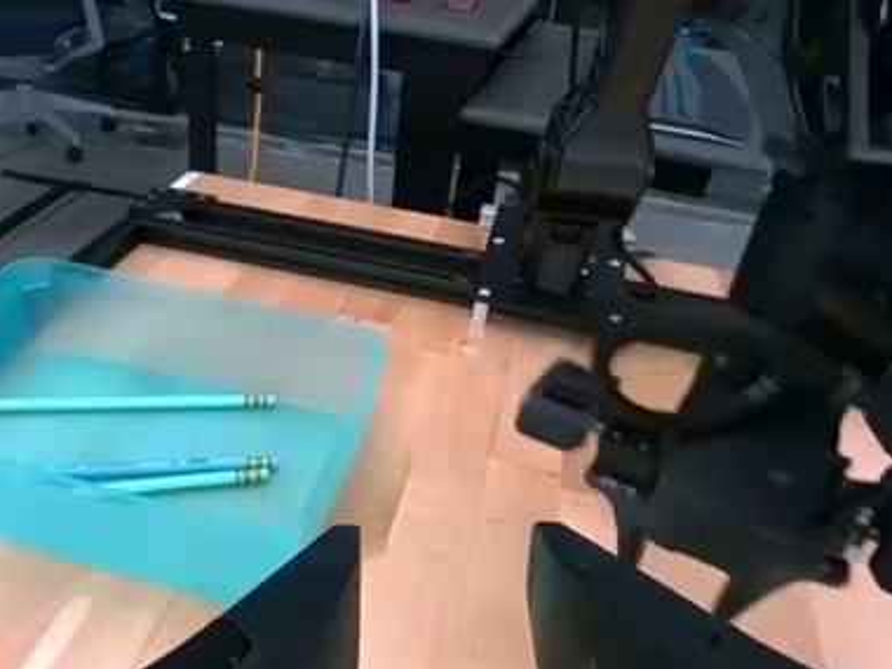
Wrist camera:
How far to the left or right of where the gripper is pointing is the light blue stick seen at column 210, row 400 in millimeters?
left: 125 mm
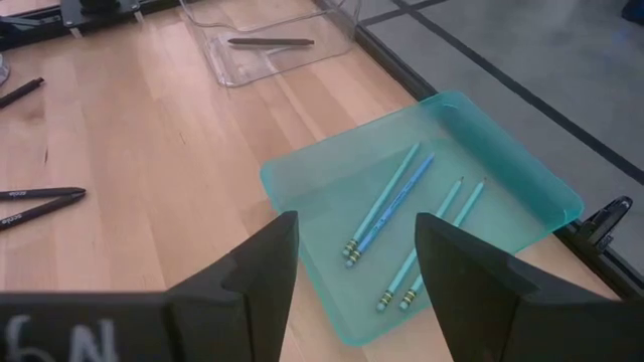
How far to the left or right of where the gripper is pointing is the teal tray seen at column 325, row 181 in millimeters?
left: 7 mm
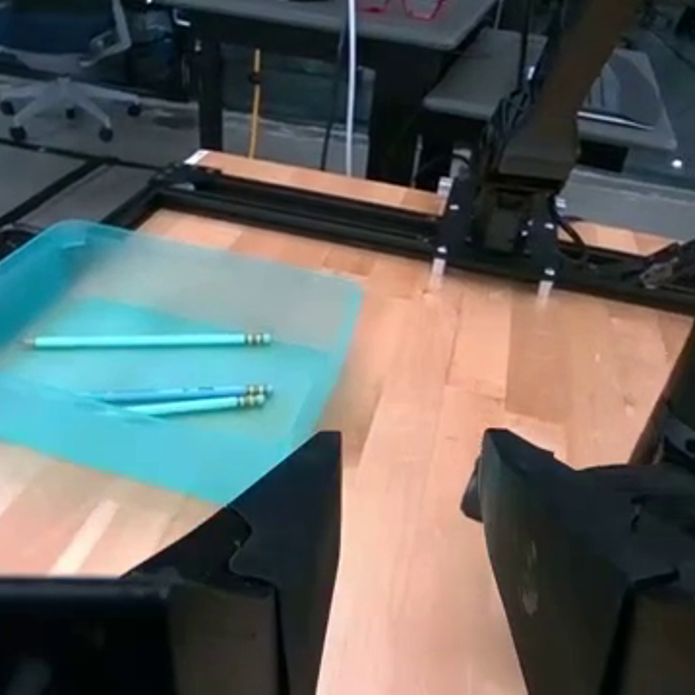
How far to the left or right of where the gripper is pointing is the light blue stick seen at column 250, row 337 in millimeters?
left: 99 mm
